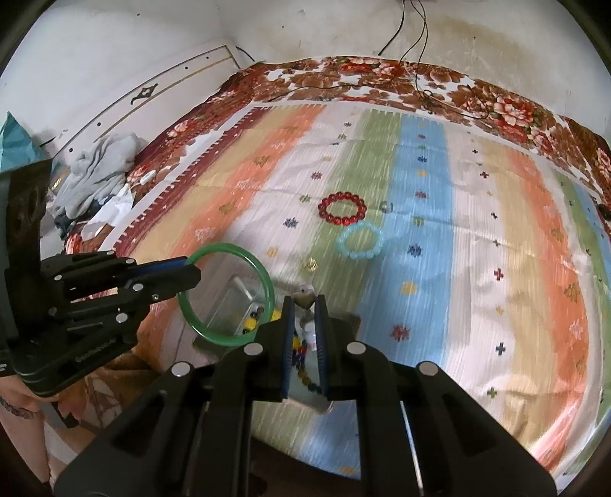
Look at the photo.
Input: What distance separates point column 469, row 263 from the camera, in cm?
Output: 27.5
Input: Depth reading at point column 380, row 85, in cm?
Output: 67.5
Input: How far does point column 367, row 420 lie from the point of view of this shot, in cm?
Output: 4.7
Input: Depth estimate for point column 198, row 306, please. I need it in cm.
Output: 29.1
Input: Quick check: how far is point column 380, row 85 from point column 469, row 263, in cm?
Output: 73.3
